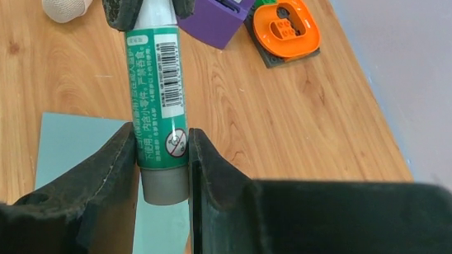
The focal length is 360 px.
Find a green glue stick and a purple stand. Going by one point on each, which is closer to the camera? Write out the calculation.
Green glue stick: pixel (156, 79), depth: about 11.5 cm
Purple stand: pixel (216, 20), depth: about 48.5 cm
Depths: 11.5 < 48.5
Closer: green glue stick
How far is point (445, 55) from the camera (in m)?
0.546
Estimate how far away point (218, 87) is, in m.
0.498
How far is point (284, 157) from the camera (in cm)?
49.4
